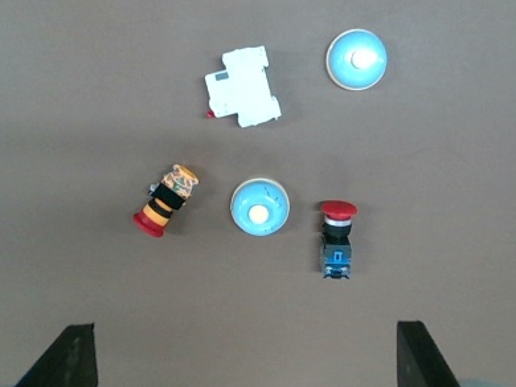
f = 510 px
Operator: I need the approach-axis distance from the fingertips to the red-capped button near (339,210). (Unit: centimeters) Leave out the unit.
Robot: 37.3
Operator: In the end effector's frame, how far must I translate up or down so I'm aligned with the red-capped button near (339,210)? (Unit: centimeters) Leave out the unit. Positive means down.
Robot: 5.2
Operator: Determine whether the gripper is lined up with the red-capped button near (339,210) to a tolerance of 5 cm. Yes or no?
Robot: No
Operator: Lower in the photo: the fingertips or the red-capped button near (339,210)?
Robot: The fingertips
